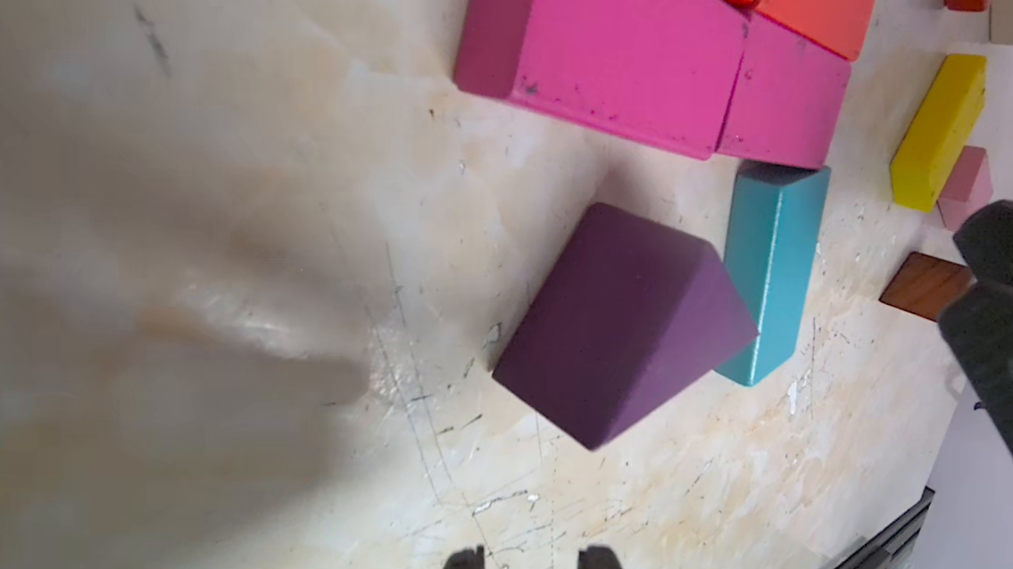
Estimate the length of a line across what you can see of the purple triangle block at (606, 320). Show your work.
True size: about 3.6 cm
Edges: (543, 283), (700, 375)
Size in the image = sqrt((700 - 543)^2 + (375 - 283)^2) = 182 px
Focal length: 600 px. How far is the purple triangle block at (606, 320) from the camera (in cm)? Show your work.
Depth = focal length * true size / size in the image = 600 * 3.6 / 182 = 11.9 cm
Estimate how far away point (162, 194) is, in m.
0.074
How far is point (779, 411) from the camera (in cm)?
25.3
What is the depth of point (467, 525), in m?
0.133
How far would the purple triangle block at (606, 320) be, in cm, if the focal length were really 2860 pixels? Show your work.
Depth = focal length * true size / size in the image = 2860 * 3.6 / 182 = 56.6 cm
